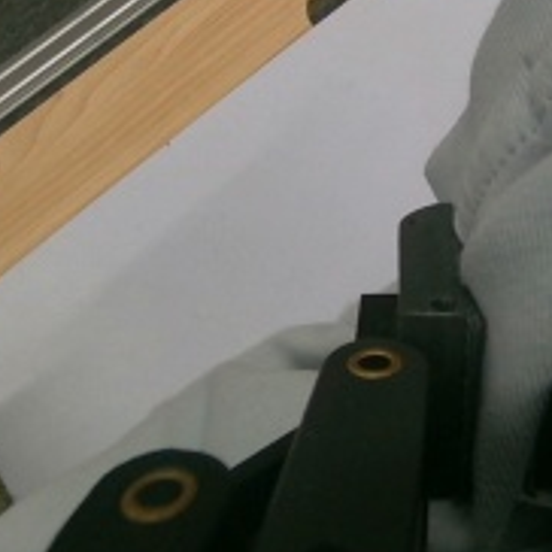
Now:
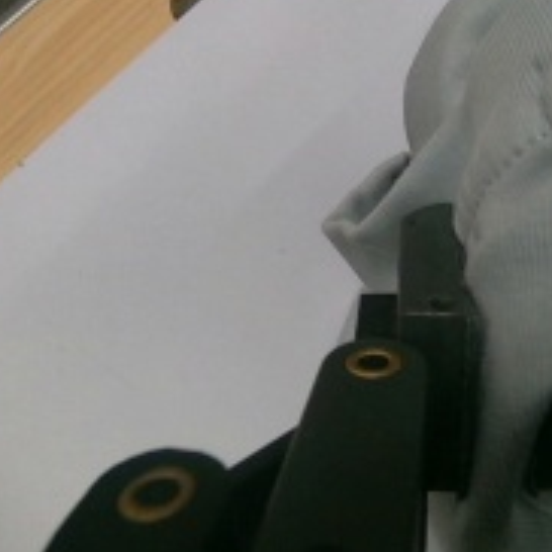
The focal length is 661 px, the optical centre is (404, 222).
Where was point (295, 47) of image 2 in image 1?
[426, 58]
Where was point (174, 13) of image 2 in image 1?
[310, 16]
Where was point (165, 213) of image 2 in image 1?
[296, 201]
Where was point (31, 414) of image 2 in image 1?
[166, 370]
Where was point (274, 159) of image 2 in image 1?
[400, 161]
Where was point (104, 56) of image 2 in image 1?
[244, 49]
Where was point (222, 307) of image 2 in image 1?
[344, 293]
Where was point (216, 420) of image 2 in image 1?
hidden
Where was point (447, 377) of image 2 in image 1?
on the gripper
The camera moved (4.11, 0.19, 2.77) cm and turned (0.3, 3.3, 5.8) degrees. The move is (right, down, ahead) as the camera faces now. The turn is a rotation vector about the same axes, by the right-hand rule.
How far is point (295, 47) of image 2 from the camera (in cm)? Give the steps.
In image 1: (426, 58)
Lens distortion: small
Without the rotation = (426, 58) rotated by (-0.3, -3.3, -5.8) degrees = (371, 62)
Shift in x = 371 − 295 = 76 px
Pixels from centre = 371 − 404 = -33 px
Depth = (focal length × move right − pixels from centre × move ahead) ÷ shift = (661 × 4.11 − (-33) × 2.77) ÷ 76 = (2716.71 − (-91.41)) ÷ 76 = 2808.12 ÷ 76 = 36.9 cm
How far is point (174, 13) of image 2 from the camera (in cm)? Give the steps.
In image 1: (310, 16)
Lens distortion: small
Without the rotation = (310, 16) rotated by (-0.3, -3.3, -5.8) degrees = (251, 30)
Shift in x = 251 − 174 = 77 px
Pixels from centre = 251 − 404 = -153 px
Depth = (focal length × move right − pixels from centre × move ahead) ÷ shift = (661 × 4.11 − (-153) × 2.77) ÷ 77 = (2716.71 − (-423.81)) ÷ 77 = 3140.52 ÷ 77 = 40.8 cm
